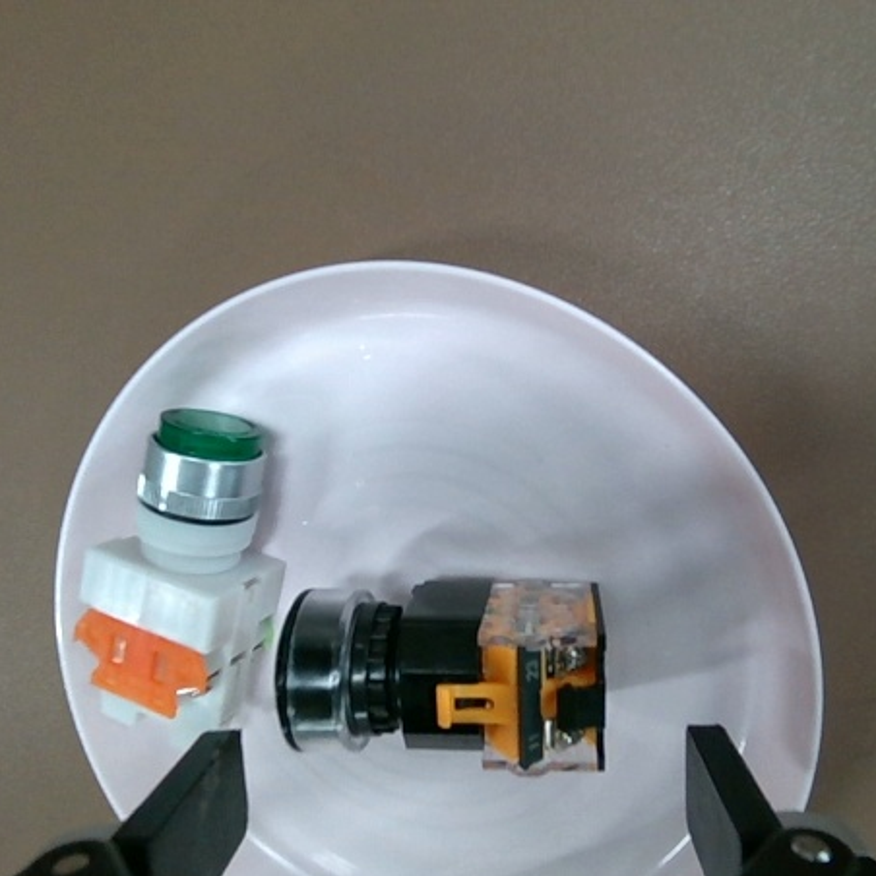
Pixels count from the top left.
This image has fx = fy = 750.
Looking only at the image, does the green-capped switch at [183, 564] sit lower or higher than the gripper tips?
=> The green-capped switch at [183, 564] is higher in the image.
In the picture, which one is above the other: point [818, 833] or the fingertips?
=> The fingertips appear above point [818, 833] in the picture.
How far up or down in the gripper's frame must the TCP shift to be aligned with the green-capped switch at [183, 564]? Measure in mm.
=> Move 36 millimetres up.
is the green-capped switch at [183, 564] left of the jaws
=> Yes.
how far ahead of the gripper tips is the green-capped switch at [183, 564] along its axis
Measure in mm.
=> 14 millimetres.
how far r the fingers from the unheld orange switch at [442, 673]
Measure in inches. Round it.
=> 1 inch.
